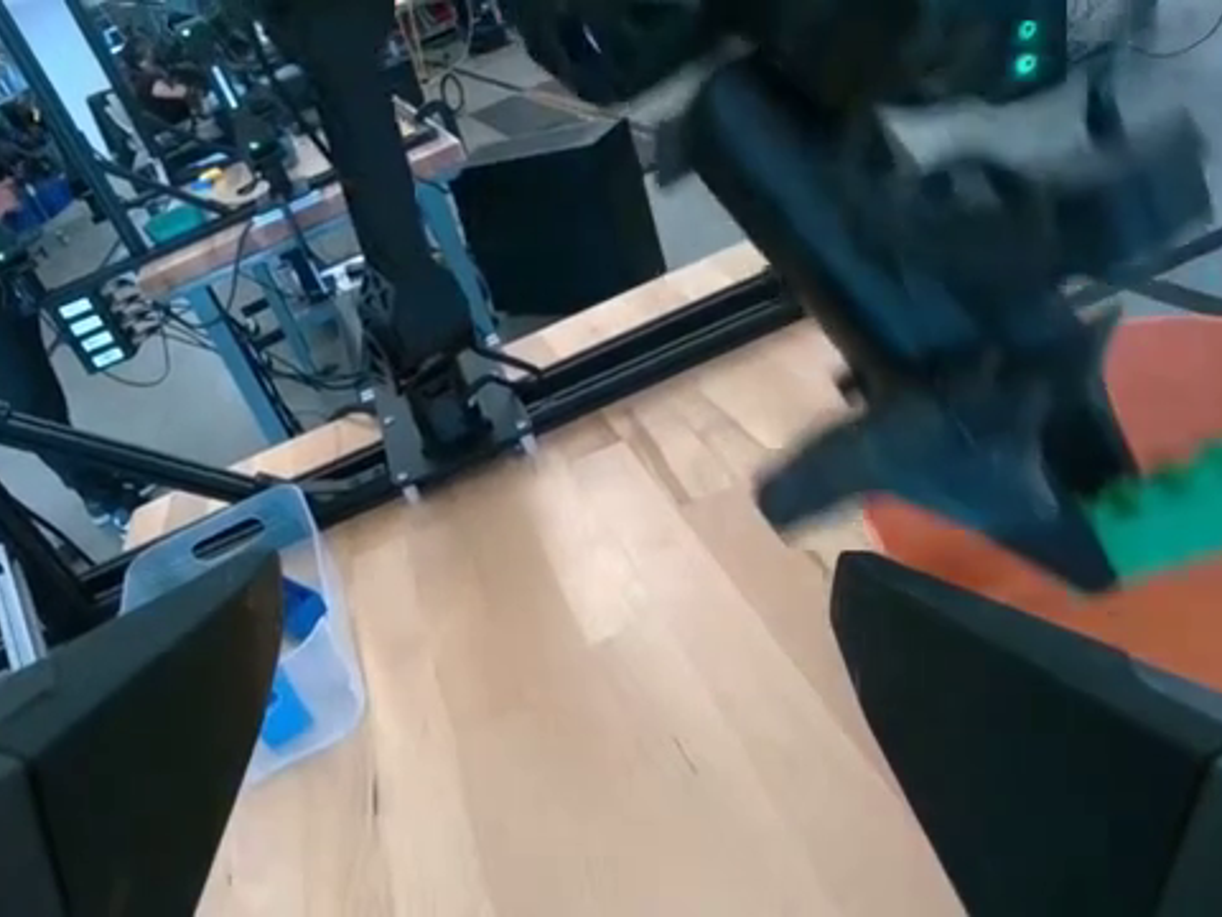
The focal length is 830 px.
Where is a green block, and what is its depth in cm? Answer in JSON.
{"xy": [1213, 505], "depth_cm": 23.8}
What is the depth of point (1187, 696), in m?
0.068
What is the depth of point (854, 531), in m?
0.488
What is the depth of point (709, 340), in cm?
69.8
